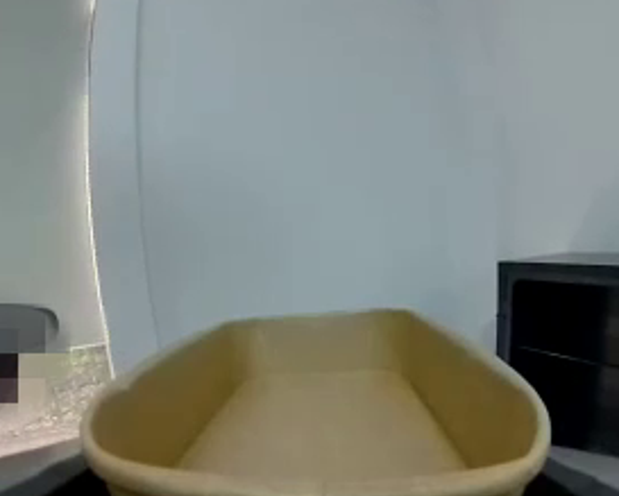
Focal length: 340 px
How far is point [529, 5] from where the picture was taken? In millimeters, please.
The depth is 785 mm.

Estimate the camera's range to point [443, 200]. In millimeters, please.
Close to 1011 mm.

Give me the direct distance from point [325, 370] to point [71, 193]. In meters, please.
About 0.854 m.

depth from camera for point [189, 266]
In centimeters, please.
It's about 69.1 cm away.

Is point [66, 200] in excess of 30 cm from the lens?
yes

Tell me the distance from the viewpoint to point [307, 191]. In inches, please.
Somewhere near 32.2 in.

